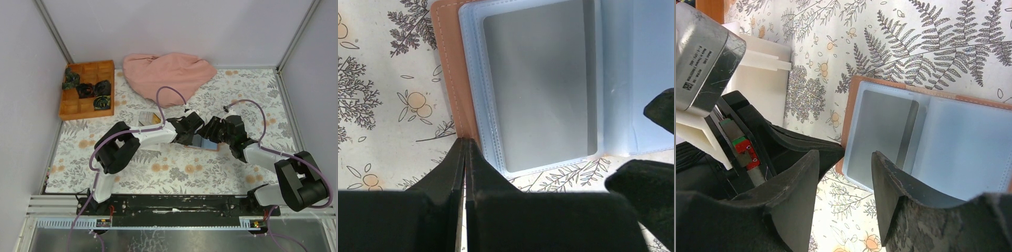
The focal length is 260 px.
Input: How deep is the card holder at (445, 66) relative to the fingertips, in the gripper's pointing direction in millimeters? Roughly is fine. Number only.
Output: 22
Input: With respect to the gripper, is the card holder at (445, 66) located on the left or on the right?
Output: left
